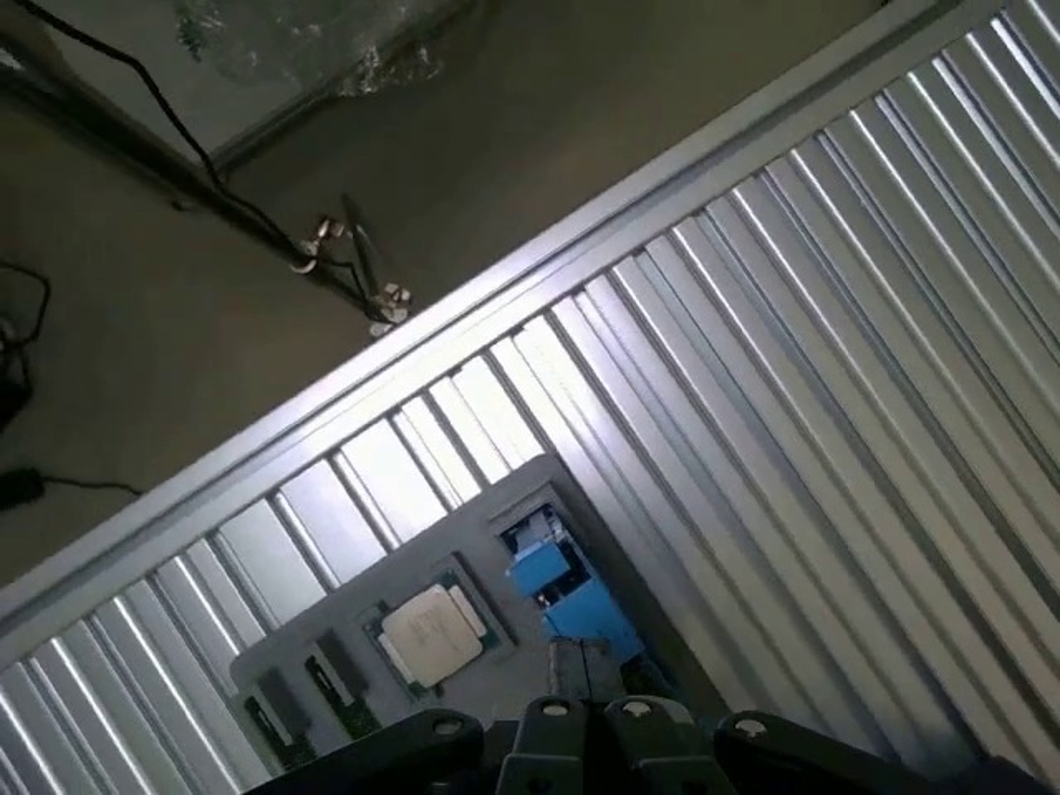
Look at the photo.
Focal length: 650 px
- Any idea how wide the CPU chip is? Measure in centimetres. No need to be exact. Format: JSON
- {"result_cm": 5}
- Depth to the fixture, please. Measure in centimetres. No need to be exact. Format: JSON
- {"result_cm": 33}
